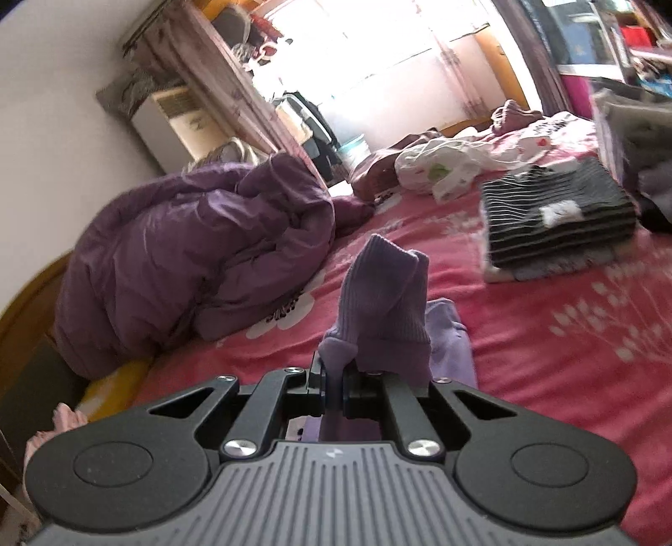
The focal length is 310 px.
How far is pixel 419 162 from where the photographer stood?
659 mm

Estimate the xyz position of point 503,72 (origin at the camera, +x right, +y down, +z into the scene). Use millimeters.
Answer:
(1648, -2051, 2171)

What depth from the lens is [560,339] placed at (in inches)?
10.06

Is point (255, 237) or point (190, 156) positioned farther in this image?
point (190, 156)

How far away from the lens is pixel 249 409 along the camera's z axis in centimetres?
7.1

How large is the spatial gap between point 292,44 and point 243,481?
11.767 feet

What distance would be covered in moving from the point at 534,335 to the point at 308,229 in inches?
21.30

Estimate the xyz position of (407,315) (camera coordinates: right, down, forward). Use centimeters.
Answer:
(3.0, 1.3, 12.6)

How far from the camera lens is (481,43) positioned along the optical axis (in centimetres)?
215.5

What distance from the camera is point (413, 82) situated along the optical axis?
2677mm

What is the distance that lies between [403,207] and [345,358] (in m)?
0.68

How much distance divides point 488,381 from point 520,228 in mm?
180

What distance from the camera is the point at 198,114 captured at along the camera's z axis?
184.7 centimetres

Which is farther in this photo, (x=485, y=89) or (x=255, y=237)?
(x=485, y=89)

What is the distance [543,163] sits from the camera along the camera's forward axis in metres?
0.52

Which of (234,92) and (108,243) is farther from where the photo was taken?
(234,92)

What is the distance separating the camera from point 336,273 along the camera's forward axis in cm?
65.8
